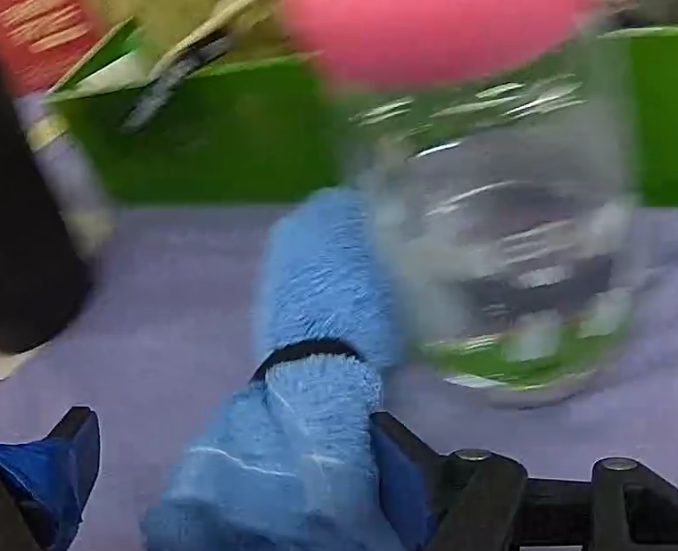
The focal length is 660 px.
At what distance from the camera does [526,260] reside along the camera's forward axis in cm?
14.9

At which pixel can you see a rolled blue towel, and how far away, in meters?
(305,393), 0.137 meters

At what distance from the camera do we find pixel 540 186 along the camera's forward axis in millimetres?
140

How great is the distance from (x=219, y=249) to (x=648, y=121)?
0.562 ft

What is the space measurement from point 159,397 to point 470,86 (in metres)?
0.147

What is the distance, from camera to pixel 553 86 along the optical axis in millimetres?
130

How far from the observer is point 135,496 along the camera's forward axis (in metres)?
0.185

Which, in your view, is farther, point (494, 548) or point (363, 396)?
point (363, 396)

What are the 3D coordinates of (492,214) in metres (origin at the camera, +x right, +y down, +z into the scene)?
(0.034, -0.013, 0.142)

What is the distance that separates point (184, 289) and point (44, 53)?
31.8 cm

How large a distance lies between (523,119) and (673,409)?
0.295ft

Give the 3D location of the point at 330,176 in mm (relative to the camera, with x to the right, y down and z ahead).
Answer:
(-3, -38, 259)

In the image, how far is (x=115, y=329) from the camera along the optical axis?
24.8cm

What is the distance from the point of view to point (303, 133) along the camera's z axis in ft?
0.806

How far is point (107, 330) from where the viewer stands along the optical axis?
0.818 ft

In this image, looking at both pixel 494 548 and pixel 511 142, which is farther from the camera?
pixel 511 142

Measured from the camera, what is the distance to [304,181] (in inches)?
10.45

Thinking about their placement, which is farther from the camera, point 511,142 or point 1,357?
point 1,357
